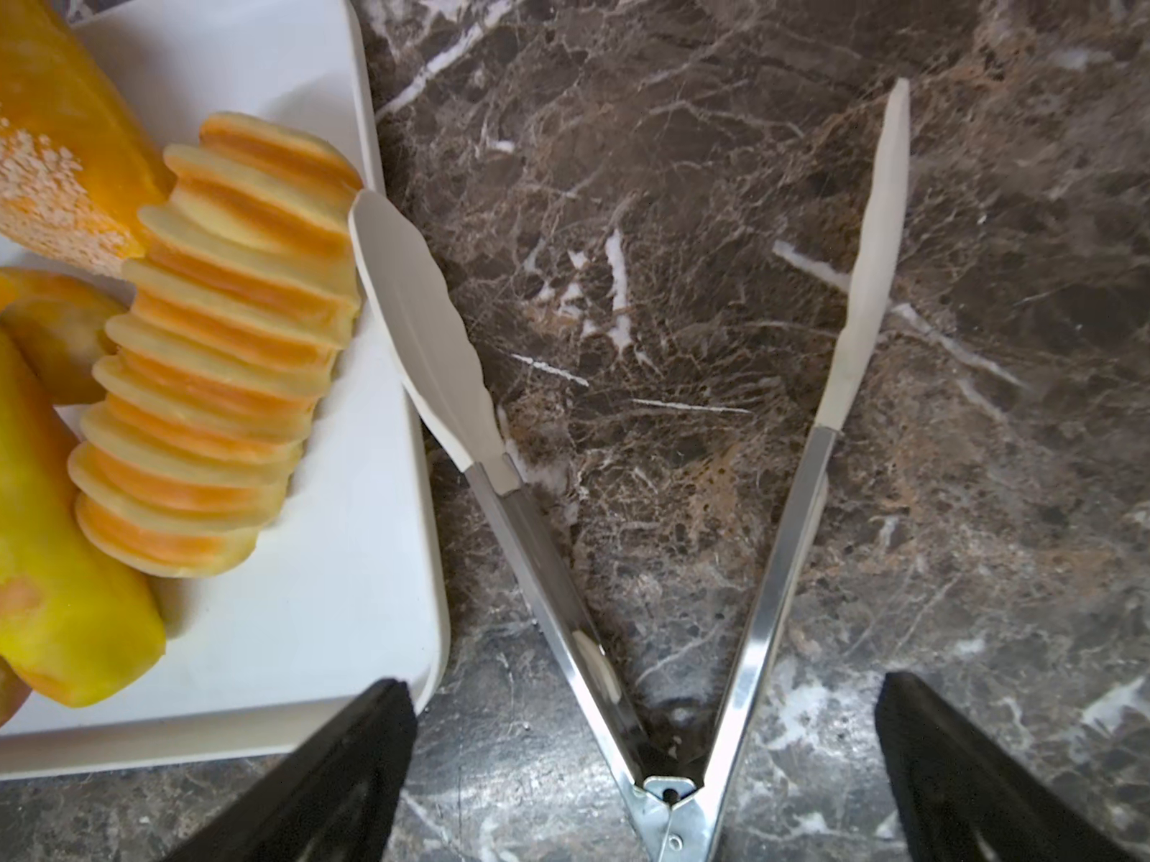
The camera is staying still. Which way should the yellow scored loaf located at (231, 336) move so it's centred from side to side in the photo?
right
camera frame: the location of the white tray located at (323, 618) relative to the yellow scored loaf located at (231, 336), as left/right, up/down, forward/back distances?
0.7 centimetres to the right; 9.5 centimetres down; 3.2 centimetres forward
